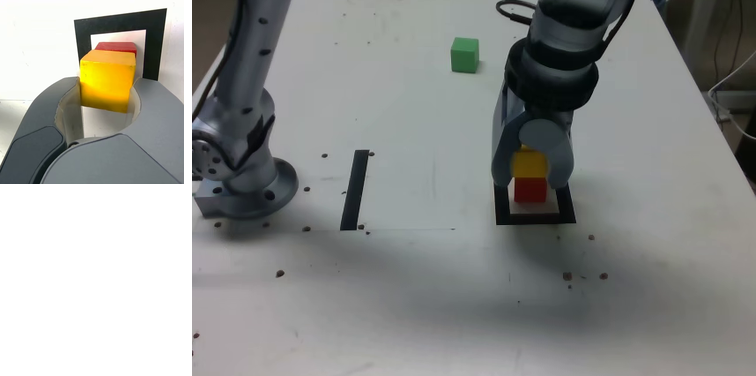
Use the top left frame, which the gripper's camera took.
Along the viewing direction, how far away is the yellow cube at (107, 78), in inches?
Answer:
4.2 inches
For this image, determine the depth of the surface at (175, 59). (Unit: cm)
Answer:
17.8 centimeters
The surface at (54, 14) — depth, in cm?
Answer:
17.2 centimeters
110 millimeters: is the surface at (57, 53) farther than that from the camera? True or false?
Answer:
true
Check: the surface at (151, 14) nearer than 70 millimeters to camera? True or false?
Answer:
false
